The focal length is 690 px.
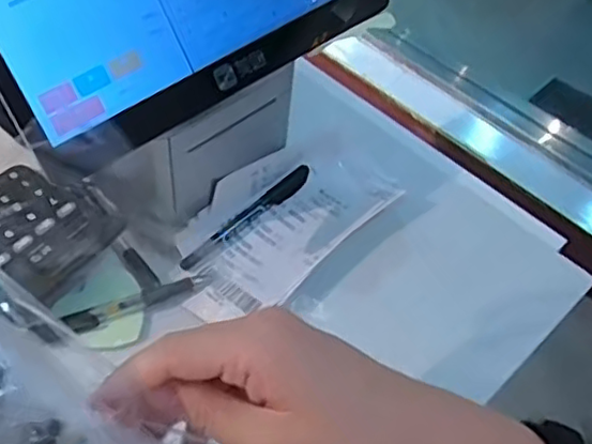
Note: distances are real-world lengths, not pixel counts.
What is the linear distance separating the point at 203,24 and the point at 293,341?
9.19 inches

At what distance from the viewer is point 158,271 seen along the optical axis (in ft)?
1.745

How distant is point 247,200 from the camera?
0.556 m

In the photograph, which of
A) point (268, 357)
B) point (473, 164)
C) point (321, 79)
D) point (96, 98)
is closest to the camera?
point (268, 357)

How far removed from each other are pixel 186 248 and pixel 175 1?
19.3 cm

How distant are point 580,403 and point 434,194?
3.084ft

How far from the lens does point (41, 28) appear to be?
14.53 inches

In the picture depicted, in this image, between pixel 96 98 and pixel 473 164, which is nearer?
pixel 96 98

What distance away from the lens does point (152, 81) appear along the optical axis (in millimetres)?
407

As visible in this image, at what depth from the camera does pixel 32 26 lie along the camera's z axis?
36.7 cm

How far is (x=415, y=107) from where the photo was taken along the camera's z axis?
1.740 metres

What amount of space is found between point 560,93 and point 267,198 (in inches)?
56.56

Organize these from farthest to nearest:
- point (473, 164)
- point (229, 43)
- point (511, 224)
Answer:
point (473, 164) → point (511, 224) → point (229, 43)

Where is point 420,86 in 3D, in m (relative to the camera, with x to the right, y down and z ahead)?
(0.306, -0.337, 1.732)

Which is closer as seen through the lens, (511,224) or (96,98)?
(96,98)

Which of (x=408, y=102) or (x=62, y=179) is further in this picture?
(x=408, y=102)

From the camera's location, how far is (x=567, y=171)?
5.268ft

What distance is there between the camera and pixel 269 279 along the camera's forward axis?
0.520 metres

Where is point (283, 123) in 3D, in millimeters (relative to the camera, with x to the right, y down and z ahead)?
(-11, -80, 559)

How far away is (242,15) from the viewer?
442mm

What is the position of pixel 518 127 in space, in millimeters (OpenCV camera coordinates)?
(530, -225, 1689)

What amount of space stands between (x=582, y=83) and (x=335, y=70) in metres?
0.876

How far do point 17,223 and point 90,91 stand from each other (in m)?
0.184
